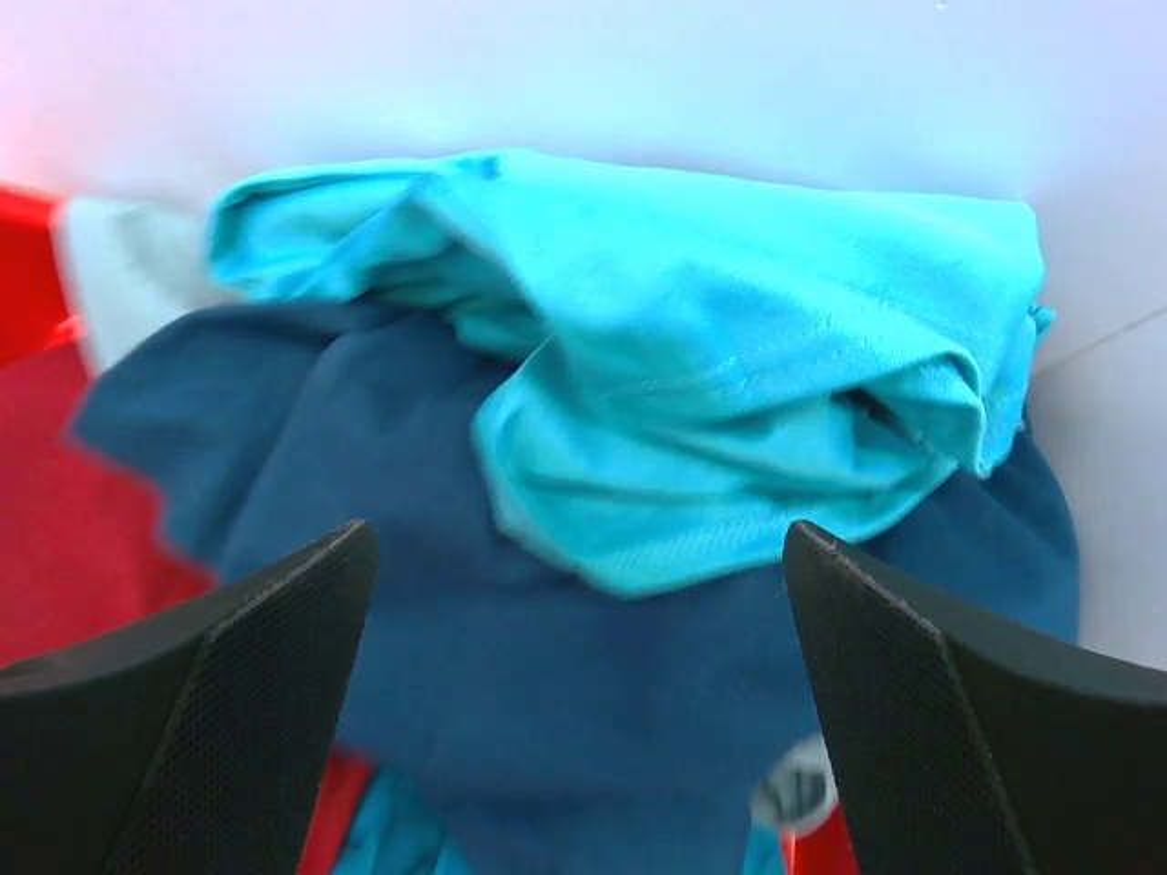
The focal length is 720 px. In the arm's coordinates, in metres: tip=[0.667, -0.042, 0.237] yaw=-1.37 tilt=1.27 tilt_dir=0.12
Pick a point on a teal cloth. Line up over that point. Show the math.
Teal cloth: pixel (755, 356)
Spot straight below the gripper: (502, 615)
Error right in the picture ≈ 0.047 m
Error up in the picture ≈ 0.051 m
Picture right, in the arm's axes = (cos(yaw), sin(yaw)) = (cos(-1.37), sin(-1.37)) = (0.199, -0.980)
Picture up, in the arm's axes = (-sin(yaw), cos(yaw)) = (0.980, 0.199)
Move = error right × picture right + error up × picture up = 0.047 × (0.199, -0.980) + 0.051 × (0.980, 0.199) = (0.059, -0.036) m
Target = tip + move = (0.667, -0.042) + (0.059, -0.036) = (0.726, -0.078) m
Length of the move = √(0.059² + (-0.036)²) = 0.069 m
Already lined up (within 0.02 m)? 0.069 ≥ 0.02, so no
